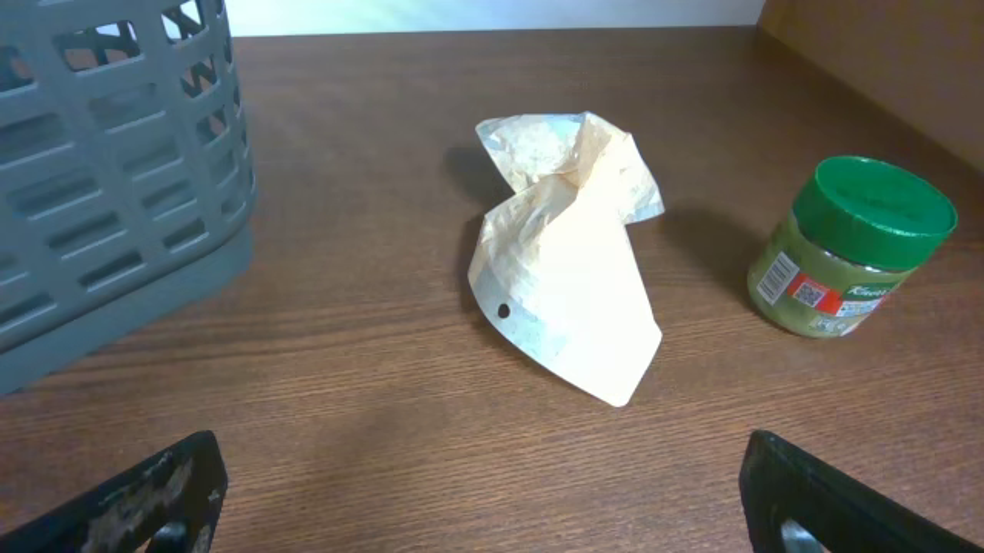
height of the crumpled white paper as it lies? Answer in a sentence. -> The crumpled white paper stands 3.2 inches high.
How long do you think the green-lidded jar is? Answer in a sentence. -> Judging from the image, the green-lidded jar is about 4.0 inches long.
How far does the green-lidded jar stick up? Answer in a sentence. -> The green-lidded jar stands 3.4 inches high.
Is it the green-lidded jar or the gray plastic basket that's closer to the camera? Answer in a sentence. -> Of the two, the green-lidded jar and the gray plastic basket, the one nearest the camera is the gray plastic basket.
